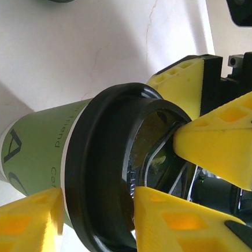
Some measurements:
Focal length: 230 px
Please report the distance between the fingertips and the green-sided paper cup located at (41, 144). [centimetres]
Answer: 4.5
